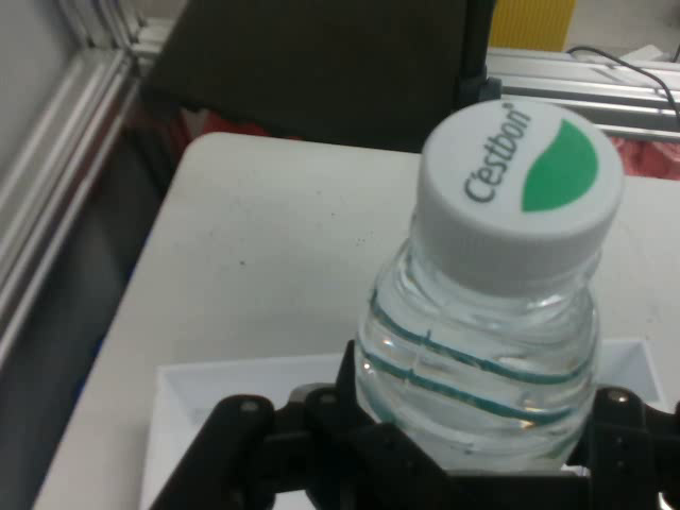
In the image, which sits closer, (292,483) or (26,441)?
(292,483)

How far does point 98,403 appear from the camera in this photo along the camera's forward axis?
0.484m

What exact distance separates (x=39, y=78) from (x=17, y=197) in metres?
0.142

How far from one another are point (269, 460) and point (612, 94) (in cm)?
67.9

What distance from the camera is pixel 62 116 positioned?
656 mm

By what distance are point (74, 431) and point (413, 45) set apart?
0.552m

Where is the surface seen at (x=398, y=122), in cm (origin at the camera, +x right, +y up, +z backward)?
(6.4, 14.4, -70.4)

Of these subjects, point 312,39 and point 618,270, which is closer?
point 618,270

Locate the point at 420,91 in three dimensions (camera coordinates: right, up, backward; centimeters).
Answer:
(8.9, 18.3, -72.5)

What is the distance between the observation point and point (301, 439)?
0.420 ft

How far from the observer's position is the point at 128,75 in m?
0.721

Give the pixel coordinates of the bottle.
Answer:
(492,350)

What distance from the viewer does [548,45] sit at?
1.332 m

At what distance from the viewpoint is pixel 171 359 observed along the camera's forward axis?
1.636 ft

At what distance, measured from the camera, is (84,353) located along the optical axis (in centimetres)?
67.5

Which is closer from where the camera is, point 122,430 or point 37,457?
point 122,430

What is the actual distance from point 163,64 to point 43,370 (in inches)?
14.92

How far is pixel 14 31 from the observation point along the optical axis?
0.610 m
